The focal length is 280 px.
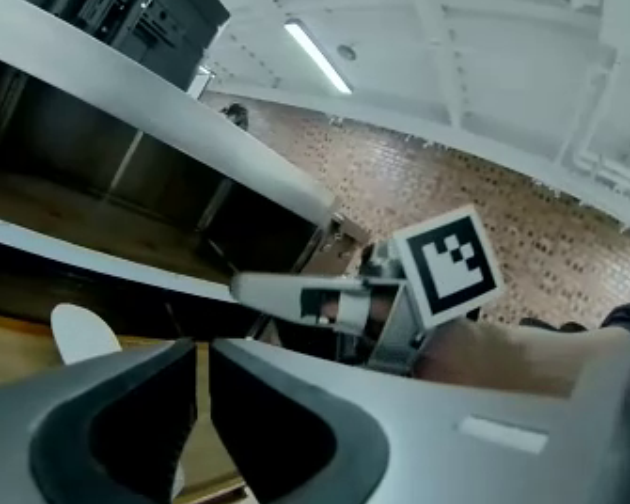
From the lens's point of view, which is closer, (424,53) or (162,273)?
(162,273)

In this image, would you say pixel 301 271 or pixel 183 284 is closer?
pixel 183 284

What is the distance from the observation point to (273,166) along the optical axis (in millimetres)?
519

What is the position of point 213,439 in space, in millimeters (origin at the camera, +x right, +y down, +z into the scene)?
(-143, 319, 422)

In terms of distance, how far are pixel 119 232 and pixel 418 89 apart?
3.863 metres

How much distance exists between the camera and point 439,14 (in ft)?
6.146

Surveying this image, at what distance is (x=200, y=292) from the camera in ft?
1.927

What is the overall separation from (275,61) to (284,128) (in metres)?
1.151

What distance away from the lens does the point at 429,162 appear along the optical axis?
348.8cm

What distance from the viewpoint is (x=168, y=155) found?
29.87 inches

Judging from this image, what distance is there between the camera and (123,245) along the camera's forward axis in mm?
480

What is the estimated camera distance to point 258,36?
3.424 m

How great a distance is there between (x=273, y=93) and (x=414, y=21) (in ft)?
10.492

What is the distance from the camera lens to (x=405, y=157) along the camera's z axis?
11.915 feet

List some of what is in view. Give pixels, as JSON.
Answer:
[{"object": "slipper", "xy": [83, 331]}]

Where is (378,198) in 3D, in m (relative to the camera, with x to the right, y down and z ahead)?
(0.815, -0.653, 3.704)

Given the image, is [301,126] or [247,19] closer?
[247,19]

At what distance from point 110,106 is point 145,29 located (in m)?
0.769
